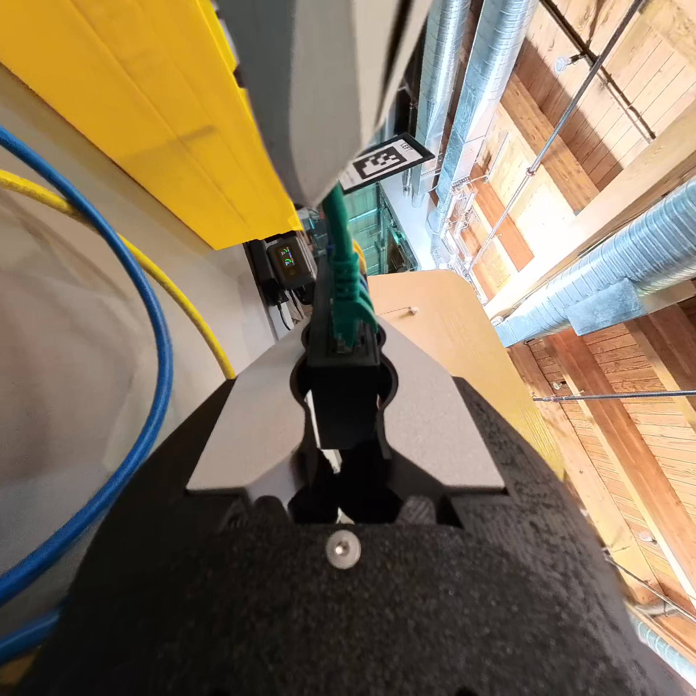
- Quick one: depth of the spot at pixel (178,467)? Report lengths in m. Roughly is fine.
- Estimated at 0.07 meters.
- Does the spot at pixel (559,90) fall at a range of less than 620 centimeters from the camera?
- yep
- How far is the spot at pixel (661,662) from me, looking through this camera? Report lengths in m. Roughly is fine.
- Around 3.47 meters.
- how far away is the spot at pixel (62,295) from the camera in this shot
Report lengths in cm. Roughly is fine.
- It's about 13 centimeters away.
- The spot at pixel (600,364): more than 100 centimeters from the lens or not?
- yep
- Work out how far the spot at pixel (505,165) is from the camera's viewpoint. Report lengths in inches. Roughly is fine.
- Its depth is about 152 inches.
